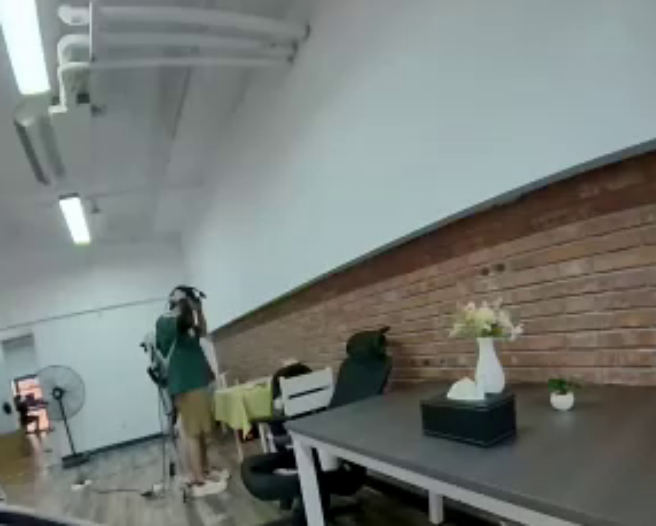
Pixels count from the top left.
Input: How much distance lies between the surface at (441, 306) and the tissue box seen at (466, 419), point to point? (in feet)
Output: about 2.9 ft
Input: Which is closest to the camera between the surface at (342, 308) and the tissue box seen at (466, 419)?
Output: the tissue box seen at (466, 419)
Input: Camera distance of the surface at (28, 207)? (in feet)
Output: about 10.8 ft
